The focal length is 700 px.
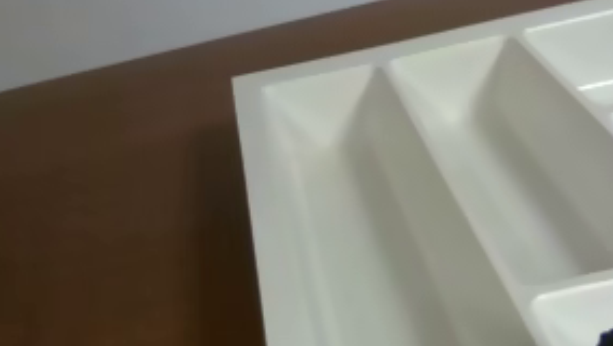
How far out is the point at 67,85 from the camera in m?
0.592

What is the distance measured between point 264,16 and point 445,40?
0.745ft

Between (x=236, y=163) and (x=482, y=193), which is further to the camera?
(x=236, y=163)

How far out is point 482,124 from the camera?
437 millimetres

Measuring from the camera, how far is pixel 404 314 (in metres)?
0.326

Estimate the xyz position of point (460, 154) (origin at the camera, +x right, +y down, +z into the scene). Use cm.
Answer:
(9.0, -1.1, 41.8)

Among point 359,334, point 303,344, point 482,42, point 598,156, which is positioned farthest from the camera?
point 482,42

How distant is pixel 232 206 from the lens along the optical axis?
41.3 cm

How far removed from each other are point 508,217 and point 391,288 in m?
0.076

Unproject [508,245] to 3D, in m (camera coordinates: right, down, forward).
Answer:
(0.098, 0.035, 0.352)

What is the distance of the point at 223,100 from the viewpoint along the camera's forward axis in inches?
20.57

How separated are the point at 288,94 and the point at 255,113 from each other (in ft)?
0.113

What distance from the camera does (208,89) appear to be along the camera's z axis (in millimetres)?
540

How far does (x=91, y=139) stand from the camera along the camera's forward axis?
19.90 inches

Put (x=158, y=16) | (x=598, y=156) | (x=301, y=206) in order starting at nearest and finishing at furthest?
1. (x=598, y=156)
2. (x=301, y=206)
3. (x=158, y=16)

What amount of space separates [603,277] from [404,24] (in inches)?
13.85

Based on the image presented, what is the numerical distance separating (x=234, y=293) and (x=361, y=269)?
0.065 m

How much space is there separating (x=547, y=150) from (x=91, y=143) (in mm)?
307

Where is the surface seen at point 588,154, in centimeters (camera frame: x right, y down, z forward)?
(13.7, -1.0, 35.1)

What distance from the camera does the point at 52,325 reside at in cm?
35.7

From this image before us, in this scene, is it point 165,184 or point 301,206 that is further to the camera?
point 165,184

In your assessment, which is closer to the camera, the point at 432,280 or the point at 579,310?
the point at 579,310

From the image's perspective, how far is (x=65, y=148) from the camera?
1.651 ft
